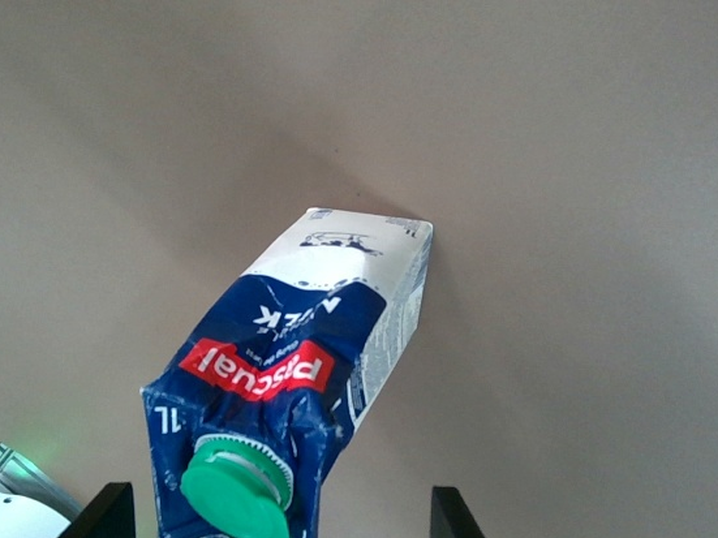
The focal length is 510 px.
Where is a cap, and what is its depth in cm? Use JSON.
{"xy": [237, 487], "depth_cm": 13.0}
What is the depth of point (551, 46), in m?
0.23
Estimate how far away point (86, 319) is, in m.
0.40
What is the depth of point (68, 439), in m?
0.49
